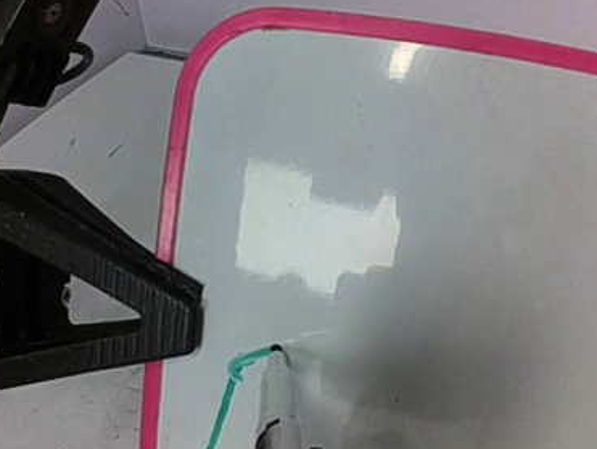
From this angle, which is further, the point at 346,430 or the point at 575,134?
the point at 346,430

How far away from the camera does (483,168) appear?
0.383 ft

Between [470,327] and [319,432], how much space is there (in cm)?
4.6

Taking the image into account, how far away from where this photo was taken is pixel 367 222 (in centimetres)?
12.6

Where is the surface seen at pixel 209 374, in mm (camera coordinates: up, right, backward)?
(-40, -23, -143)

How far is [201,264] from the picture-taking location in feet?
0.468

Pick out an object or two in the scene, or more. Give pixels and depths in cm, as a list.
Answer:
- marker (274, 425): 10.4 cm

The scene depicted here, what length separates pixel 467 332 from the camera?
123 millimetres

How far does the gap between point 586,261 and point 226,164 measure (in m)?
0.090

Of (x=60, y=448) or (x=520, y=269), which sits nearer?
(x=520, y=269)

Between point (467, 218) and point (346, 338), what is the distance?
0.132 ft

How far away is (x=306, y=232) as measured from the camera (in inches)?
5.17

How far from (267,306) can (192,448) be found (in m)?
0.048

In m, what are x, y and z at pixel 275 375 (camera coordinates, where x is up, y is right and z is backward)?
(-0.035, -0.005, -0.127)

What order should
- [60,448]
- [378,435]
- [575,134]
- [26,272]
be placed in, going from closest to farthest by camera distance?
1. [575,134]
2. [378,435]
3. [26,272]
4. [60,448]

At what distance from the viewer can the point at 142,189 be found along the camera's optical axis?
20.19 inches

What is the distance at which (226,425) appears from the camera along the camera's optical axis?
0.143 meters

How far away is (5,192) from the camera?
136mm
